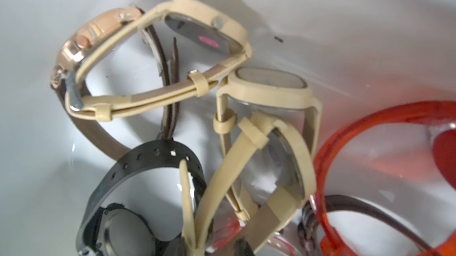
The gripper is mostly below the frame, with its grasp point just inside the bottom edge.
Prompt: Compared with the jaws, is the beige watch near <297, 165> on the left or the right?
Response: right

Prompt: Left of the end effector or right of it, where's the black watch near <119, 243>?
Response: left

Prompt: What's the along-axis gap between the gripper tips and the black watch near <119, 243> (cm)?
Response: 1.3

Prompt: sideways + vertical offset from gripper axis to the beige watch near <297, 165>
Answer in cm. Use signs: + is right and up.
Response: (3.5, 3.5)

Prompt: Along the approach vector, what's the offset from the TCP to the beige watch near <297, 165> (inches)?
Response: 0.4

